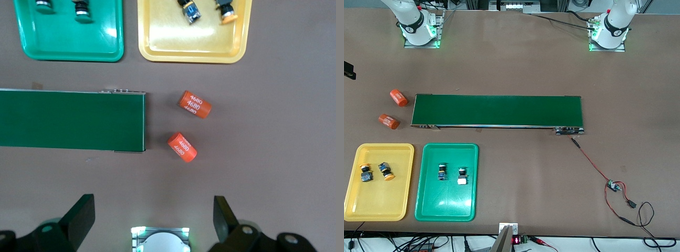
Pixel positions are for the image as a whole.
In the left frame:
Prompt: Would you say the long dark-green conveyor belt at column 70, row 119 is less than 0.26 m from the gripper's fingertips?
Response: nope

